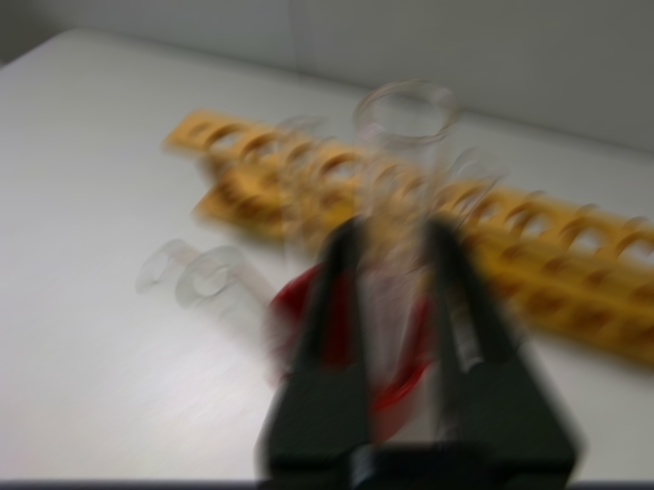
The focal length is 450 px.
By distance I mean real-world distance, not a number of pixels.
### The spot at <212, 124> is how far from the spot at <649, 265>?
13.3 in

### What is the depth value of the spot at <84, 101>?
20.4 in

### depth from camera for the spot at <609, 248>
8.9 in

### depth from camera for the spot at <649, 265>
12.4 in

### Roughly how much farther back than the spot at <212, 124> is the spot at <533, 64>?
2.2 in

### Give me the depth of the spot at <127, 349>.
12.3 in

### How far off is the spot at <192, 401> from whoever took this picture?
11.3 in

